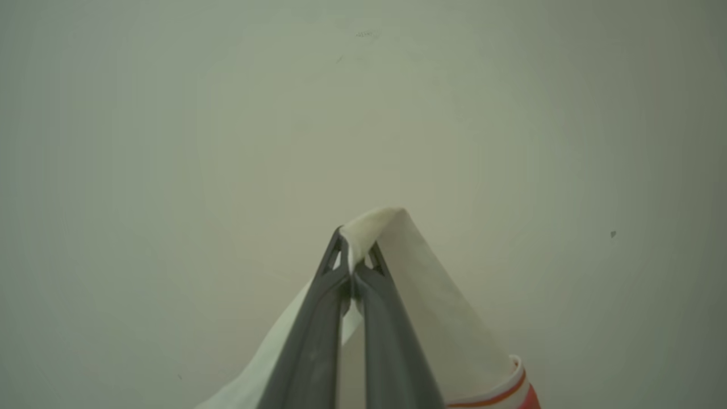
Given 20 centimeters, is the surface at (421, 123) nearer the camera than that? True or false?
False

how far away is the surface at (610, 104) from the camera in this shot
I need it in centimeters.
From the lens, the surface at (610, 104) is about 26 centimeters away.

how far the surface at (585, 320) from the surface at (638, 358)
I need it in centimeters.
The surface at (585, 320) and the surface at (638, 358) sit about 7 centimeters from each other.

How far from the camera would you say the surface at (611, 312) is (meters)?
The range from the camera to the surface at (611, 312) is 0.28 meters.

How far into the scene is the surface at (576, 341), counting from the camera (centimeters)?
The camera sees the surface at (576, 341) at a depth of 29 centimeters.

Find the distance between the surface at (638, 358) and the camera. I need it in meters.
The depth of the surface at (638, 358) is 0.27 meters.

